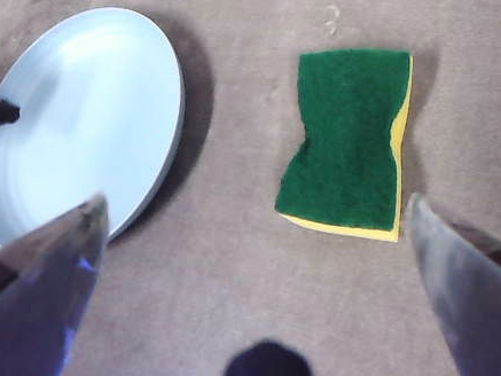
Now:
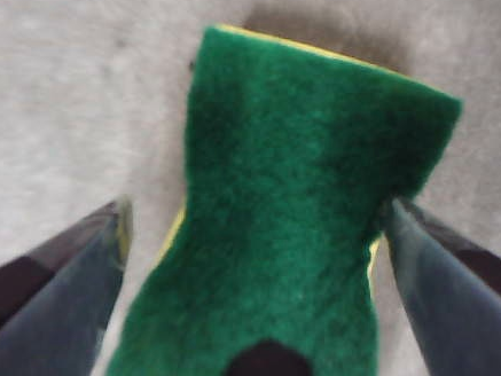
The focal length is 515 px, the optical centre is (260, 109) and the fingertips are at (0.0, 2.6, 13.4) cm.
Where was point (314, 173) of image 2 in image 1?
[350, 99]
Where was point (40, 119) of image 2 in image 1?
[242, 126]
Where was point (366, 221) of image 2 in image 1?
[380, 116]
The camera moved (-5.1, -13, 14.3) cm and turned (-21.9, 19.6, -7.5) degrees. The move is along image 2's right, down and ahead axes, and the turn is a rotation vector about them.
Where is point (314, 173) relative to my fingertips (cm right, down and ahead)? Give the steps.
Match in image 1: (350, 99)
Lens distortion: small
Corrected for the turn = (350, 99) rotated by (21.9, -19.6, 7.5) degrees = (185, -110)
Disparity in y = -110 - 173 = -283 px
Pixels from centre = -110 - 109 = -219 px
Depth = (focal length * move down - pixels from centre * move ahead) / disparity = (515 * (-13) - (-219) * 14.3) / (-283) = (-6695 - (-3131.7)) / (-283) = -3563.3 / (-283) = 12.6 cm
Right of the camera = (x - centre x) * depth / focal length = (314 - 260) * 12.6 / 515 = 1.3 cm
Down from the camera = (y - centre y) * depth / focal length = (173 - 109) * 12.6 / 515 = 1.6 cm
Offset = (right, down, depth) - fingertips = (1.3, 1.6, 12.6) - (0.0, 2.6, 13.4) = (1.3, -1.0, -0.8) cm
Would the fingertips close on that exact spot? maybe
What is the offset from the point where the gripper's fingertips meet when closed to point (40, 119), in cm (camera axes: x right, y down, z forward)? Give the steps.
Match in image 1: (242, 126)
Lens distortion: small
Corrected for the turn = (242, 126) rotated by (21.9, -19.6, 7.5) degrees = (58, -103)
Disparity in y = -103 - 119 = -222 px
Pixels from centre = -103 - 109 = -212 px
Depth = (focal length * move down - pixels from centre * move ahead) / disparity = (515 * (-13) - (-212) * 14.3) / (-222) = (-6695 - (-3031.6)) / (-222) = -3663.4 / (-222) = 16.5 cm
Right of the camera = (x - centre x) * depth / focal length = (40 - 260) * 16.5 / 515 = -7.0 cm
Down from the camera = (y - centre y) * depth / focal length = (119 - 109) * 16.5 / 515 = 0.3 cm
Offset = (right, down, depth) - fingertips = (-7.0, 0.3, 16.5) - (0.0, 2.6, 13.4) = (-7.0, -2.3, 3.1) cm
Would the fingertips close on that exact spot? no
